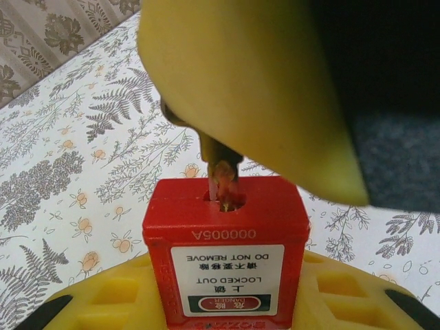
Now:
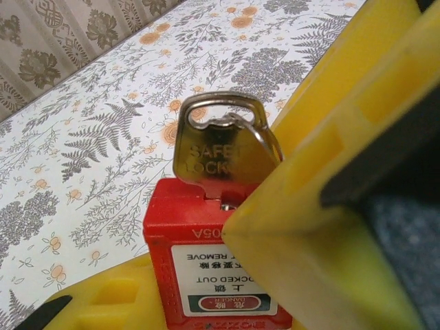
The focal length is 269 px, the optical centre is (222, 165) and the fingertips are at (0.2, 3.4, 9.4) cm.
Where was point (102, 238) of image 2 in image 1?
[125, 195]
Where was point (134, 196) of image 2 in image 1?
[156, 156]
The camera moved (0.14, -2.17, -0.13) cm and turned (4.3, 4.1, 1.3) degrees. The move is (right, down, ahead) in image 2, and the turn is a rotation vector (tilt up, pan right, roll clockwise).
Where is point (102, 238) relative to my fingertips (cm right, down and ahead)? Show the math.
In image 1: (125, 195)
Lens distortion: small
With the camera's turn undone = (125, 195) rotated by (-4.3, -4.1, -1.3) degrees = (102, 219)
Shift in y = 219 - 238 = -19 px
Pixels from centre = 219 - 165 = 54 px
Depth = (focal length × move down - pixels from centre × move ahead) / shift = (269 × (-2.17) - 54 × (-0.13)) / (-19) = (-583.73 - (-7.02)) / (-19) = -576.71 / (-19) = 30.4 cm
Right of the camera ≈ -13.7 cm
Down from the camera ≈ 8.4 cm
Offset = (right, down, depth) - fingertips = (-13.7, 8.4, 30.4) - (0.2, 3.4, 9.4) = (-13.9, 5.0, 21.0) cm
Between the fingers? no
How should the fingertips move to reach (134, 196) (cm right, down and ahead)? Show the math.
In image 1: (156, 156)
Lens distortion: small
With the camera's turn undone = (156, 156) rotated by (-4.3, -4.1, -1.3) degrees = (135, 178)
Shift in y = 178 - 196 = -18 px
Pixels from centre = 178 - 165 = 13 px
Depth = (focal length × move down - pixels from centre × move ahead) / shift = (269 × (-2.17) - 13 × (-0.13)) / (-18) = (-583.73 - (-1.69)) / (-18) = -582.04 / (-18) = 32.3 cm
Right of the camera = (x - centre x) × depth / focal length = (134 - 222) × 32.3 / 269 = -10.6 cm
Down from the camera = (y - centre y) × depth / focal length = (196 - 165) × 32.3 / 269 = 3.7 cm
Offset = (right, down, depth) - fingertips = (-10.6, 3.7, 32.3) - (0.2, 3.4, 9.4) = (-10.8, 0.3, 22.9) cm
Between the fingers? no
